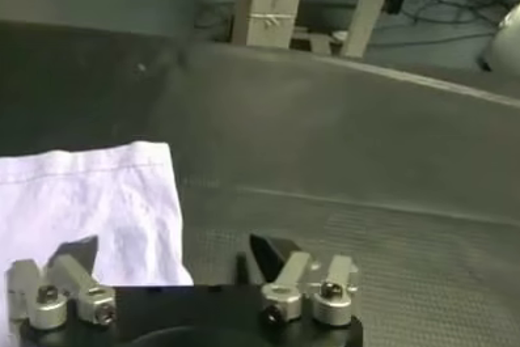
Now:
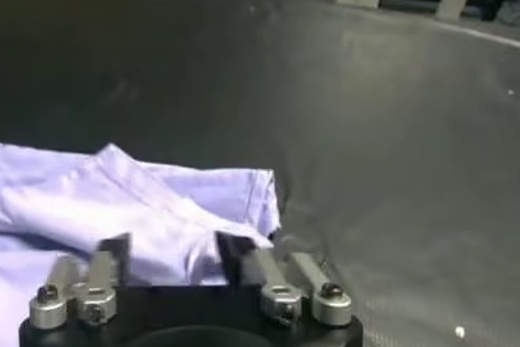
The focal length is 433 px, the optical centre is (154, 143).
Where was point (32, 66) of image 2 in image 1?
out of view
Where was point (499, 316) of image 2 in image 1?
out of view
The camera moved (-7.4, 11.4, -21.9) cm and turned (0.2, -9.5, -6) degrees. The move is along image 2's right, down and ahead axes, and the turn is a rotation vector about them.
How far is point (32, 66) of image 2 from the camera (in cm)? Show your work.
Same point in image 1: out of view, so can't triangulate
Depth ≈ 53.4 cm
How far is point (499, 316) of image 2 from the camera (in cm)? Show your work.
Same point in image 1: out of view, so can't triangulate
Depth ≈ 27.8 cm
